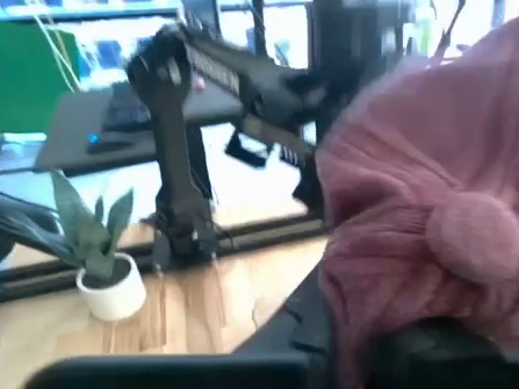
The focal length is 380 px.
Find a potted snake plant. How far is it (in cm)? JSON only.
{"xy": [112, 289], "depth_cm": 63.6}
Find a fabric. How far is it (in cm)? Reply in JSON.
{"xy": [496, 166], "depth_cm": 9.3}
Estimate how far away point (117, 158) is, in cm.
104.4
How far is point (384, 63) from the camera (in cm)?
30.4
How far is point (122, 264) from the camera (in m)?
0.683
